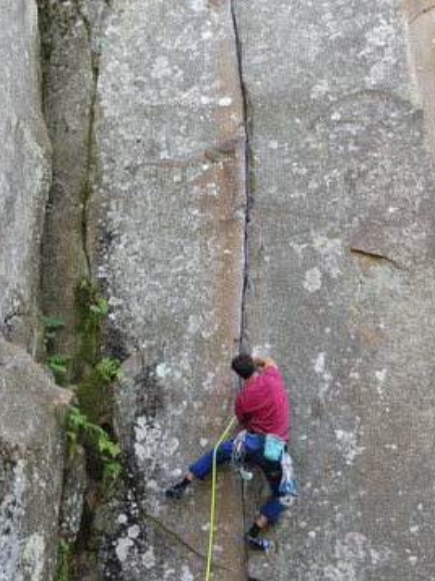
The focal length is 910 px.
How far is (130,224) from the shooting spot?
303 inches

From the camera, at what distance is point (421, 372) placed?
6.90 metres

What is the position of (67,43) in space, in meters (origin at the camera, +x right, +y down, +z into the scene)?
(-1.43, -2.35, 8.50)

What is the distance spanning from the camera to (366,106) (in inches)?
301

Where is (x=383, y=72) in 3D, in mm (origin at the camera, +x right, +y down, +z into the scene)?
(1421, -1866, 7711)

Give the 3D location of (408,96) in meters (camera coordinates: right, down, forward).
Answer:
(1.60, -1.63, 7.60)

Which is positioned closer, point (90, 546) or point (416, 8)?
point (90, 546)

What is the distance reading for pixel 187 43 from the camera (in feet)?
26.8

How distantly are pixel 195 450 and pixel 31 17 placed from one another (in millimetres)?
4212

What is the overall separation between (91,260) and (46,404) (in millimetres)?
1478

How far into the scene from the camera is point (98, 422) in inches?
282

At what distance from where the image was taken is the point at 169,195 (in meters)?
7.70

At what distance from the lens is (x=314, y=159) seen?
7.61m

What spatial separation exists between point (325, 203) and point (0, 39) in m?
3.03

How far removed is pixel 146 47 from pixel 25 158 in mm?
1670

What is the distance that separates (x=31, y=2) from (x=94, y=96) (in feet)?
3.46

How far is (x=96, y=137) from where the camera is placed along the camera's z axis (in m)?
8.08

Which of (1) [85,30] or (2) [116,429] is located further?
(1) [85,30]

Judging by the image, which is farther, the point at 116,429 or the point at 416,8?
the point at 416,8

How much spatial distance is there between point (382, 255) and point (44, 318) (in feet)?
9.16

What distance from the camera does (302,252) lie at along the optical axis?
7339 millimetres
